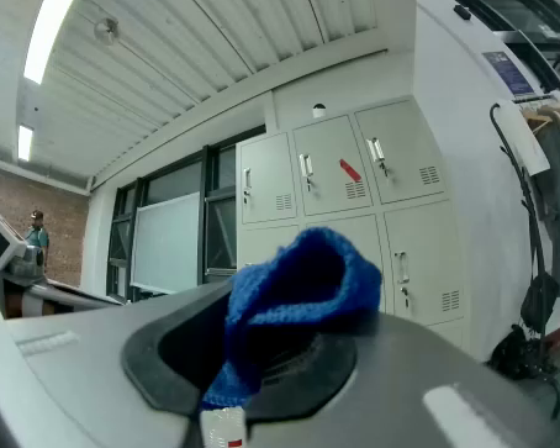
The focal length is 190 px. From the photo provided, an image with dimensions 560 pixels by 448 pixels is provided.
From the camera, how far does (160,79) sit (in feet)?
4.063

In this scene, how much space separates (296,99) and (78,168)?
4.256 m

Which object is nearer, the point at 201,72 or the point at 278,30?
the point at 278,30

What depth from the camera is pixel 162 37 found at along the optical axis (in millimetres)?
831

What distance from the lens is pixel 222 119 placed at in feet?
5.498

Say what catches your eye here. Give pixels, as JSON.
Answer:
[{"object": "cloth", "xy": [297, 289]}]

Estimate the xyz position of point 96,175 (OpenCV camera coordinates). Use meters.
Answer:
(-3.917, -0.904, 2.745)

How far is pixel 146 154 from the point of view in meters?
2.085

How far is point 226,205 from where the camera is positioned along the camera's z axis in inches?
75.77

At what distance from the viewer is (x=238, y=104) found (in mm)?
1579

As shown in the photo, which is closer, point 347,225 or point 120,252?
point 347,225

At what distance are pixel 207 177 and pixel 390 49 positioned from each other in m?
2.210

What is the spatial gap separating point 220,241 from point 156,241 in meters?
1.117

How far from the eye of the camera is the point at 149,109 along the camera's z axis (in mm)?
1574

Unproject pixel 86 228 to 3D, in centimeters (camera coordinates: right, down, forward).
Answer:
(-407.7, 29.1, 274.7)

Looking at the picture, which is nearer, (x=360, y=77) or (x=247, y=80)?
(x=360, y=77)

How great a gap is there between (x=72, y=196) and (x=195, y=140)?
3.511m

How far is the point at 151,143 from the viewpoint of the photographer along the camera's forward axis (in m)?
2.029
